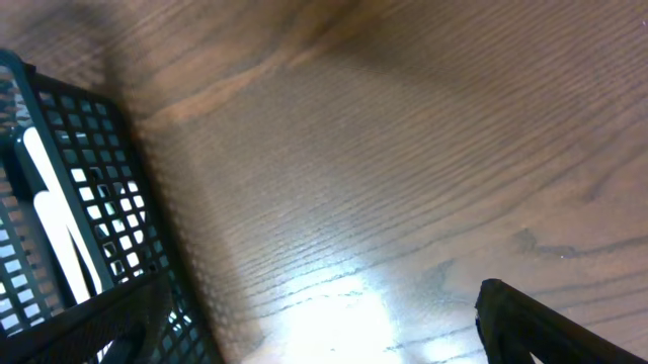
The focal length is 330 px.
**Estimate how far from the lens the black basket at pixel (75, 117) is. Measure in cm. A rough figure will do.**
about 21 centimeters

**To point the jaws dead-on at the black basket, how much should they move horizontally and vertically in the tool frame? Measure in cm. A rough figure will do.**
left 16 centimeters; up 2 centimeters

